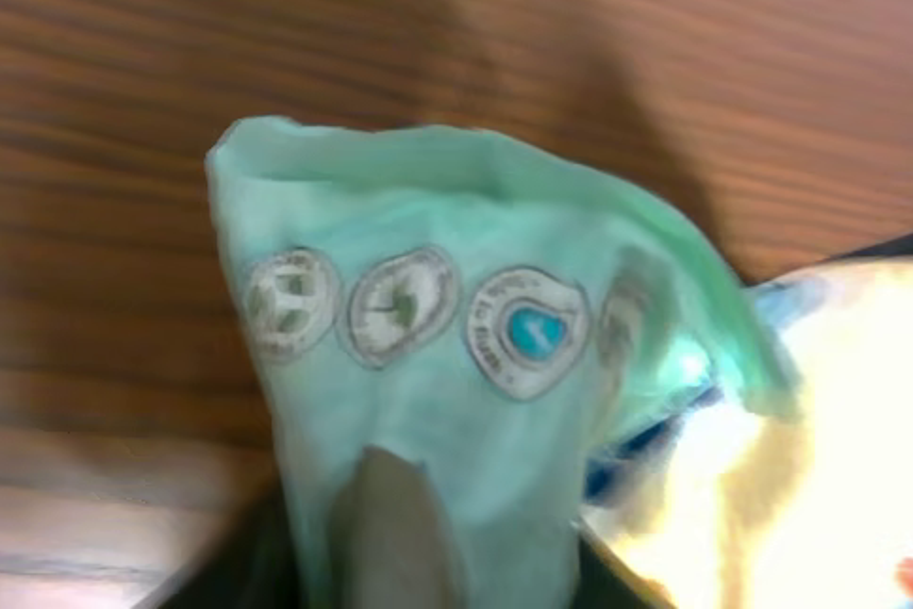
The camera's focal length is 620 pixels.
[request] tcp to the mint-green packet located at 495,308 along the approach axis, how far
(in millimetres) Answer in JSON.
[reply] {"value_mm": 21}
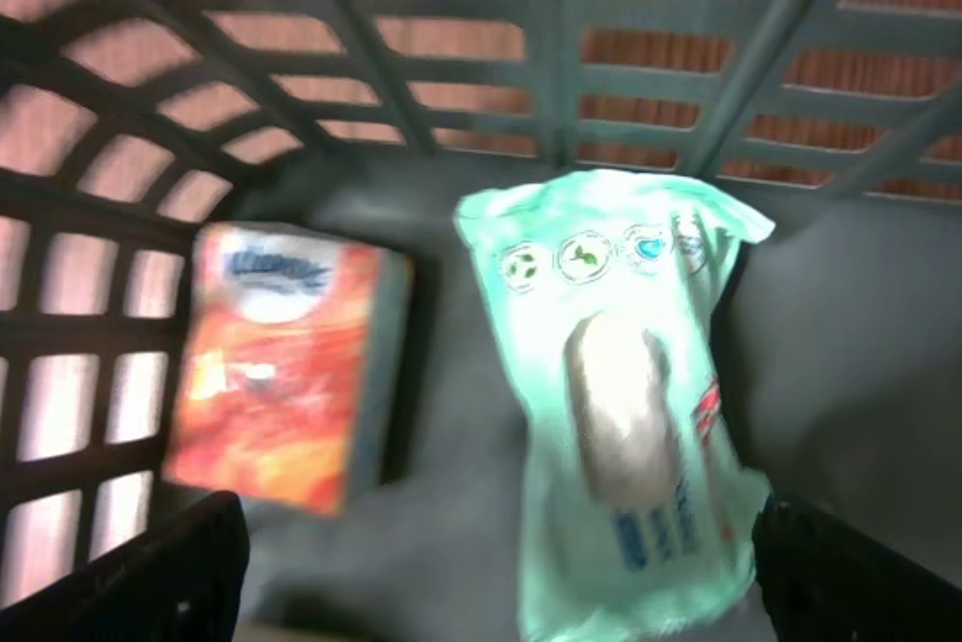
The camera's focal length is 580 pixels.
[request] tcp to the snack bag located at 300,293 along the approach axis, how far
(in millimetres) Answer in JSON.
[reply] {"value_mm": 69}
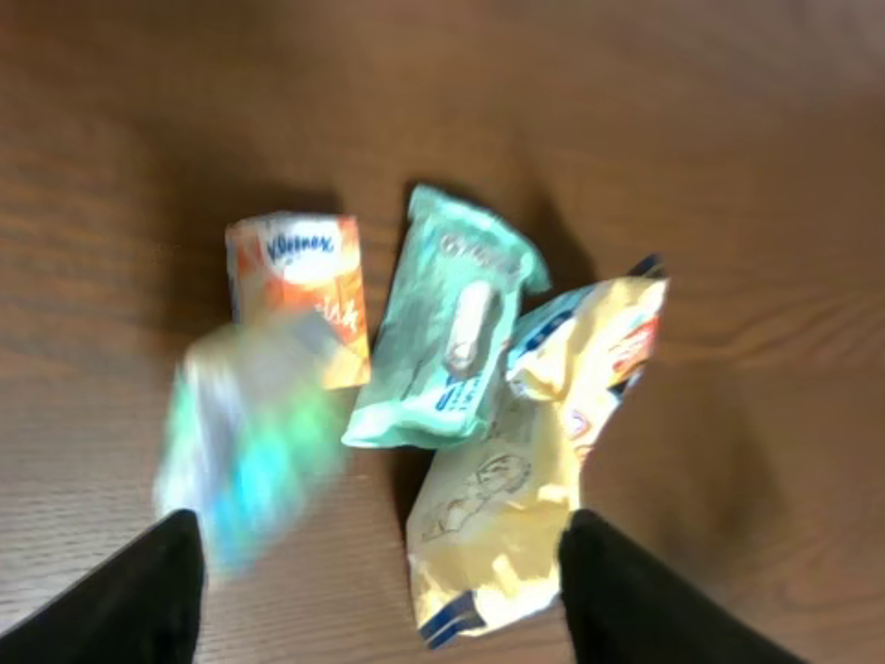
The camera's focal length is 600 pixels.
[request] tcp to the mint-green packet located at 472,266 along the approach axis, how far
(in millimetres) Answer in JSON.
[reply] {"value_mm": 189}
